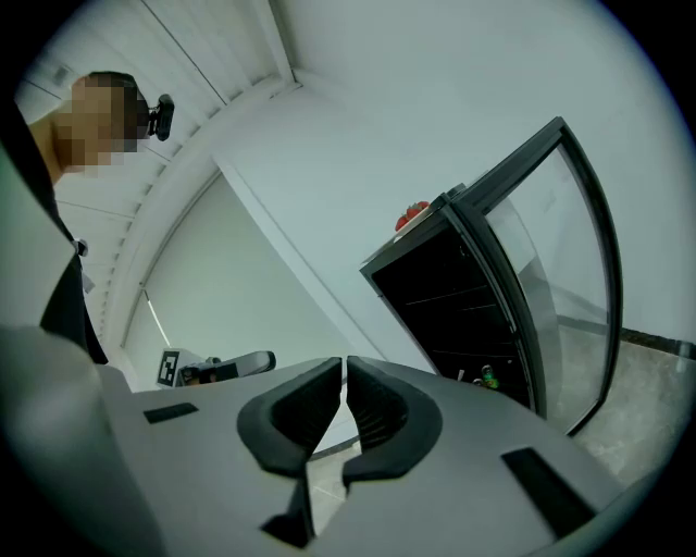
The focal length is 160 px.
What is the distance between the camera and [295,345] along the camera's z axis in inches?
40.98

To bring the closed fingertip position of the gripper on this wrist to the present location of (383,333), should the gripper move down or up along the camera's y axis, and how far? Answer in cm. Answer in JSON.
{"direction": "down", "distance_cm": 27.9}

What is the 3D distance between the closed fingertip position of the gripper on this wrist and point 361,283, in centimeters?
82.3

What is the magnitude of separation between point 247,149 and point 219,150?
1.183 feet

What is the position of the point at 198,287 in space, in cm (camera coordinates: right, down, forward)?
(-126.0, 9.2, 110.8)

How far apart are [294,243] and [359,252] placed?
1.291 ft

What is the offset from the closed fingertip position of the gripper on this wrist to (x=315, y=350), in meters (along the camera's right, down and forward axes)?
(-0.204, 0.440, 0.925)

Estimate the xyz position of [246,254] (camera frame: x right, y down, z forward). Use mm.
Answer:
(-728, -164, 1069)

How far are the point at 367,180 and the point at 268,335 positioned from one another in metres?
1.21

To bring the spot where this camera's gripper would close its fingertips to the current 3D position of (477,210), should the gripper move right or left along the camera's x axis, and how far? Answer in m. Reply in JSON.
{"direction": "right", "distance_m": 0.170}

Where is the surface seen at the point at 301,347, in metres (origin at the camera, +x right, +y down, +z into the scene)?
(-0.309, 0.477, 1.038)

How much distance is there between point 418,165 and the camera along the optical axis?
85.9 cm

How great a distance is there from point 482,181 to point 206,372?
46.0 centimetres

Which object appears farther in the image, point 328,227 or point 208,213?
point 208,213

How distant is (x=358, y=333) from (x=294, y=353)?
19.03 inches

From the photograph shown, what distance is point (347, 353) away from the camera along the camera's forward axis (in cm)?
102.0

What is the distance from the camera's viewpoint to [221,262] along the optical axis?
108.8 cm

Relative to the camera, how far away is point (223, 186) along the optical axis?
111.4cm

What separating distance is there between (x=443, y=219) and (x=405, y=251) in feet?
0.39

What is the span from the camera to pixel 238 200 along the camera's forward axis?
1088mm

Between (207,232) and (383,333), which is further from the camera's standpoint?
(207,232)

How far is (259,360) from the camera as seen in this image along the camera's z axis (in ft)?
0.62

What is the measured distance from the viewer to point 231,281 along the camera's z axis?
107.7cm

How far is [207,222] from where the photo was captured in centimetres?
111.7

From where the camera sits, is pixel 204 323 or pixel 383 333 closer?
pixel 383 333
